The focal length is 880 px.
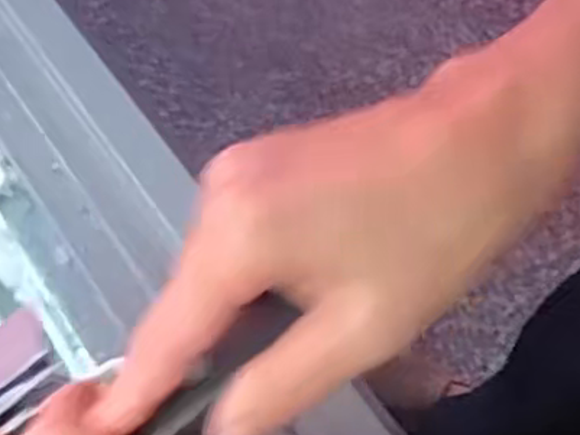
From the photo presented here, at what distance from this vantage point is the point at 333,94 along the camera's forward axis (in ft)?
5.041

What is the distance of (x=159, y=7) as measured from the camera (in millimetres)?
1525

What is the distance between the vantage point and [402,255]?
9.74 inches

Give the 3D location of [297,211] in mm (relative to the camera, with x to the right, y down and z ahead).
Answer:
(2, -2, 247)

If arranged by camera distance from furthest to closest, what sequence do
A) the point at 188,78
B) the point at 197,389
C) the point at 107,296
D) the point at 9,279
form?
the point at 188,78
the point at 9,279
the point at 107,296
the point at 197,389

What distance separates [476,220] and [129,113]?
0.201 metres

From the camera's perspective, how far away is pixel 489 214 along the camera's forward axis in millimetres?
248

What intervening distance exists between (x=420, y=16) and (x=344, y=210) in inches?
59.87

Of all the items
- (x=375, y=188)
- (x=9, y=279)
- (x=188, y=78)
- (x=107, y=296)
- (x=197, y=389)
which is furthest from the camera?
(x=188, y=78)

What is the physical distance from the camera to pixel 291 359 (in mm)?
258

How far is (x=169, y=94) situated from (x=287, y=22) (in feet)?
0.801

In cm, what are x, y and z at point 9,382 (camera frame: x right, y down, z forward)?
(-10.4, 6.2, 32.4)

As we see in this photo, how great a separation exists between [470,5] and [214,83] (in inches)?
23.92

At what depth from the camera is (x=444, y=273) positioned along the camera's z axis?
250 mm

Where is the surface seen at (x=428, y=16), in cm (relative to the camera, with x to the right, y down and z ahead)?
(26.3, -38.5, 170.8)

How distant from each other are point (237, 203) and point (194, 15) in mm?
1234

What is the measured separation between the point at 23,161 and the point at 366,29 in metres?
1.217

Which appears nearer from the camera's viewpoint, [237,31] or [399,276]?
[399,276]

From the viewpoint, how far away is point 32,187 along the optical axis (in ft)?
1.453

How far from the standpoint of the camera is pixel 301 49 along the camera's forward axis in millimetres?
1521

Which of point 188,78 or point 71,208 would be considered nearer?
point 71,208

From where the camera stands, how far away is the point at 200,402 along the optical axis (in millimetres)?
277
